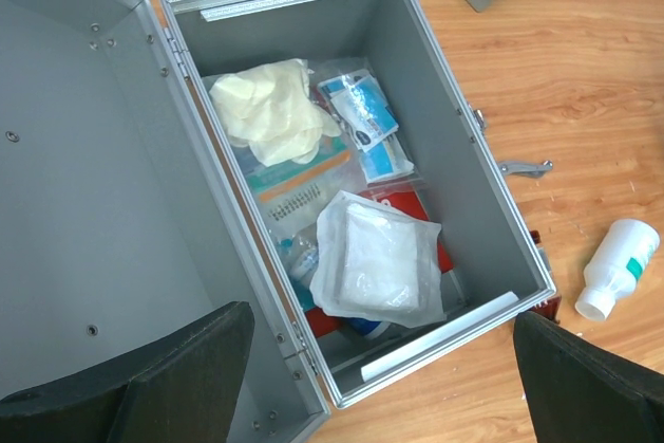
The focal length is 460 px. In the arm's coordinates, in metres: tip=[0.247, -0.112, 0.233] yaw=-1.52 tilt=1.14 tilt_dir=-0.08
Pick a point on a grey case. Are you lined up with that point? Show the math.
Grey case: pixel (99, 240)
Spot straight below the gripper: (305, 347)
Error right in the picture ≈ -0.110 m
Error up in the picture ≈ 0.037 m
Picture right, in the arm's axes = (cos(yaw), sin(yaw)) = (cos(-1.52), sin(-1.52)) = (0.051, -0.999)
Picture up, in the arm's axes = (-sin(yaw), cos(yaw)) = (0.999, 0.051)
Move = error right * picture right + error up * picture up = -0.110 * (0.051, -0.999) + 0.037 * (0.999, 0.051) = (0.031, 0.112) m
Goal = tip + move = (0.247, -0.112) + (0.031, 0.112) = (0.278, 0.000) m
Length of the move = sqrt(0.031^2 + 0.112^2) = 0.116 m
Lined up (within 0.02 m)? 0.116 >= 0.02, so no
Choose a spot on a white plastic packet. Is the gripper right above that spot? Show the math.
White plastic packet: pixel (376, 279)
Spot straight below the gripper: (305, 347)
Error right in the picture ≈ 0.039 m
Error up in the picture ≈ 0.044 m
Picture right, in the arm's axes = (cos(yaw), sin(yaw)) = (cos(-1.52), sin(-1.52)) = (0.051, -0.999)
Picture up, in the arm's axes = (-sin(yaw), cos(yaw)) = (0.999, 0.051)
Move = error right * picture right + error up * picture up = 0.039 * (0.051, -0.999) + 0.044 * (0.999, 0.051) = (0.046, -0.037) m
Goal = tip + move = (0.247, -0.112) + (0.046, -0.037) = (0.293, -0.149) m
Length of the move = sqrt(0.046^2 + (-0.037)^2) = 0.059 m
Lined up (within 0.02 m)? 0.059 >= 0.02, so no
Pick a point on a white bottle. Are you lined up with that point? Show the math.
White bottle: pixel (630, 242)
Spot straight below the gripper: (305, 347)
Error right in the picture ≈ 0.286 m
Error up in the picture ≈ 0.101 m
Picture right, in the arm's axes = (cos(yaw), sin(yaw)) = (cos(-1.52), sin(-1.52)) = (0.051, -0.999)
Picture up, in the arm's axes = (-sin(yaw), cos(yaw)) = (0.999, 0.051)
Move = error right * picture right + error up * picture up = 0.286 * (0.051, -0.999) + 0.101 * (0.999, 0.051) = (0.115, -0.281) m
Goal = tip + move = (0.247, -0.112) + (0.115, -0.281) = (0.362, -0.393) m
Length of the move = sqrt(0.115^2 + (-0.281)^2) = 0.304 m
Lined up (within 0.02 m)? 0.304 >= 0.02, so no
